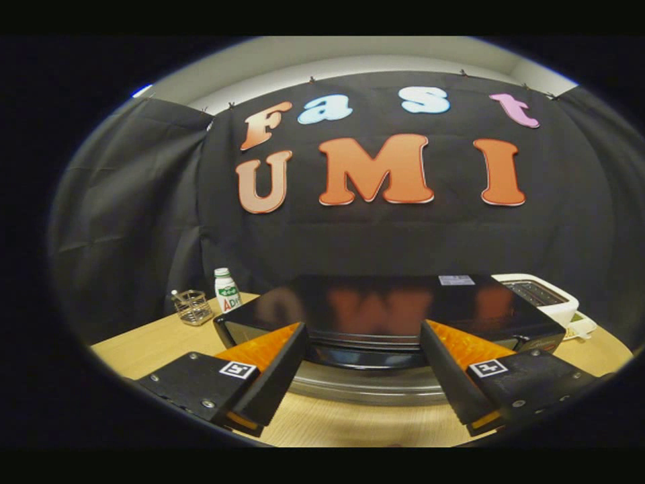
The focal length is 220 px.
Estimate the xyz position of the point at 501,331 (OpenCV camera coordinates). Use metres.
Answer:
(0.140, 0.084, 0.119)

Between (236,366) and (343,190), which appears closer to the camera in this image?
(236,366)

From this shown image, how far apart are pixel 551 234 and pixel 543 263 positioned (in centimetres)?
12.4

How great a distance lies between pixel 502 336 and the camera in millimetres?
112

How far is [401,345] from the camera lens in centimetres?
13.9

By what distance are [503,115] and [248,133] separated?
1.064 m

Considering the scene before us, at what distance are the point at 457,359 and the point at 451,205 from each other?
0.642 m

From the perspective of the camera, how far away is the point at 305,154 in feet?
2.485

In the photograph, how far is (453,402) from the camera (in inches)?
2.41

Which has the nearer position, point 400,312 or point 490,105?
point 400,312

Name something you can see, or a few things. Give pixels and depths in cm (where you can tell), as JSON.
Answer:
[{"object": "white appliance", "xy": [545, 296], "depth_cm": 21.4}, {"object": "wire basket", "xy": [193, 307]}, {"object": "small bottle", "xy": [226, 290], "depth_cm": 47.2}]

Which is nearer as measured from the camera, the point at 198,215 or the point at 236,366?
the point at 236,366

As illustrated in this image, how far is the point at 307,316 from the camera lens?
206mm

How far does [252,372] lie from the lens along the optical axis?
78mm

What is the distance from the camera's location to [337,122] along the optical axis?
70.0 cm

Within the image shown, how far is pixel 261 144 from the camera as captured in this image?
0.838 metres

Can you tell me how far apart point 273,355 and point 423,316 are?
14.1cm

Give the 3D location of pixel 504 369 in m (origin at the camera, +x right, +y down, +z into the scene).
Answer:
(0.072, 0.061, 0.051)
